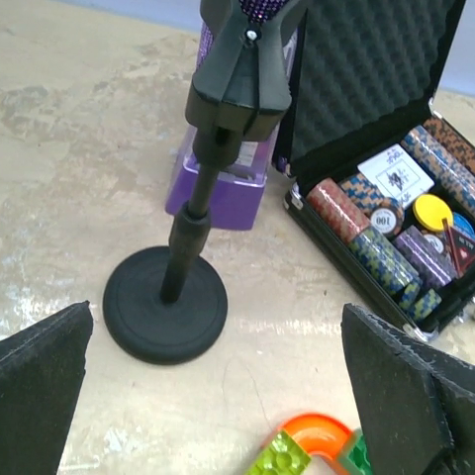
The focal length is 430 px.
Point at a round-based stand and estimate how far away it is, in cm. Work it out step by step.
Pixel: (166, 333)
Opposite edges: (105, 289), (223, 324)
Size in pixels = √((223 − 105)² + (324 − 289)²) = 123 px
Real size ≈ 10.7 cm
Distance = focal length × real size ÷ size in pixels = 430 × 10.7 ÷ 123 = 37.4 cm
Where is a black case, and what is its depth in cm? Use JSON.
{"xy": [373, 44], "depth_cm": 45.0}
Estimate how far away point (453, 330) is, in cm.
45.5
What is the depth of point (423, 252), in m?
0.44
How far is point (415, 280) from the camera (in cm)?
41.7
